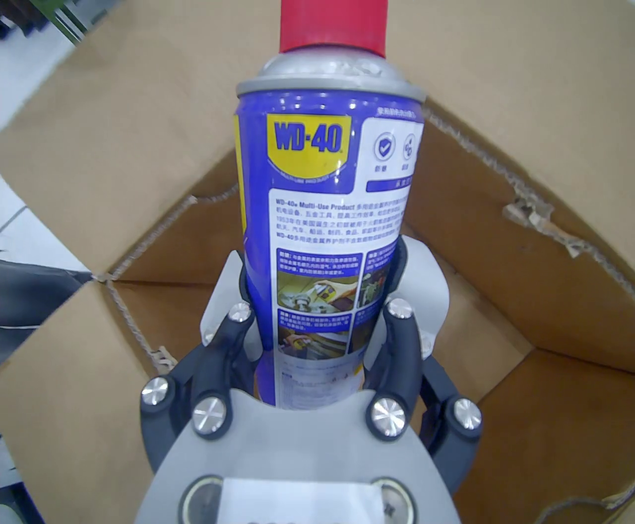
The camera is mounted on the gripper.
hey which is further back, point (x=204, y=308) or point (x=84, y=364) Point (x=204, y=308).
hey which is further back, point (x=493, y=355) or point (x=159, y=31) Point (x=493, y=355).
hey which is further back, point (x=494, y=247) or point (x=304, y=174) Point (x=494, y=247).
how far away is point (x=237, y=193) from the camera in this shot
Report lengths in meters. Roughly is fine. 0.18 m.
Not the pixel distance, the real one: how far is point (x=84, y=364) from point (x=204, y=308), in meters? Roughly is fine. 0.10 m.
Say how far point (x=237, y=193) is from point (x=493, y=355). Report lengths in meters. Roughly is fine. 0.30 m.
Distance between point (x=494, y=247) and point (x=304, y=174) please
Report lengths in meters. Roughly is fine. 0.18 m.
